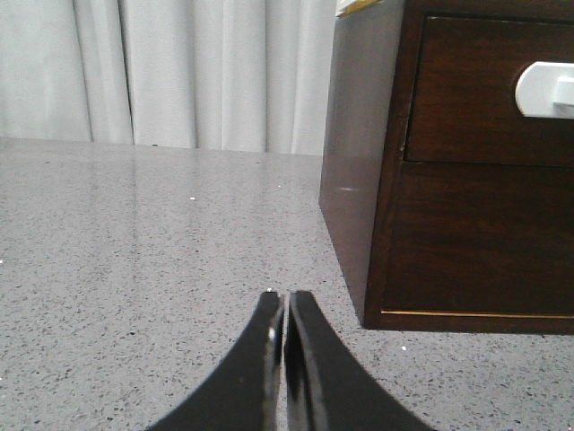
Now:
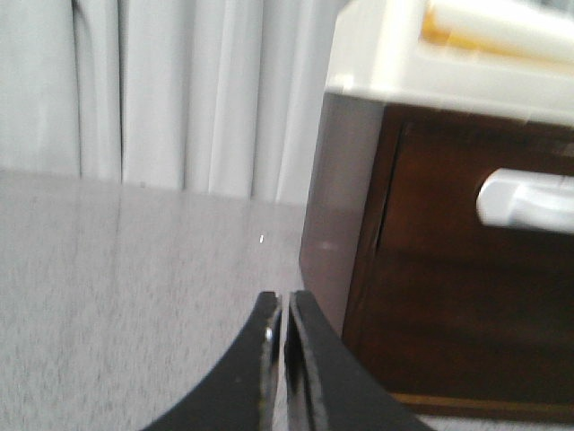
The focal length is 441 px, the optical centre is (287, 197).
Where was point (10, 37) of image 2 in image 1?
[6, 1]
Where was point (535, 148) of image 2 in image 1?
out of view
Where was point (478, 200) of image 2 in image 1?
[516, 91]
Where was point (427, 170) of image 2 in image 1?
[457, 61]
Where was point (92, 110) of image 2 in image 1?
[97, 72]
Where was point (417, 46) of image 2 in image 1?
out of view
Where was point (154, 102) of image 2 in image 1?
[158, 57]
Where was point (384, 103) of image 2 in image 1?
out of view
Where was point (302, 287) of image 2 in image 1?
[326, 226]
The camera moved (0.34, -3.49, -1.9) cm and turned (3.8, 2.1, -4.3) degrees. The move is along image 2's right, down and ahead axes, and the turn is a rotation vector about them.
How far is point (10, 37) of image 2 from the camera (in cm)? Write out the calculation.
In image 1: (6, 1)
Lens distortion: small
Without the rotation = (6, 1) rotated by (-3.8, -2.1, 4.3) degrees = (6, 10)
Parallax in y = 10 - 37 = -27 px
Pixels from centre = 10 - 197 = -187 px
Depth = (focal length * move down - pixels from centre * move ahead) / parallax = (441 * (-3.49) - (-187) * (-1.9)) / (-27) = (-1539.09 - 355.3) / (-27) = -1894.39 / (-27) = 70.2 cm
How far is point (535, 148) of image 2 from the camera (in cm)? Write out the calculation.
In image 1: out of view, so can't triangulate
Depth by eye ≈ 27.5 cm
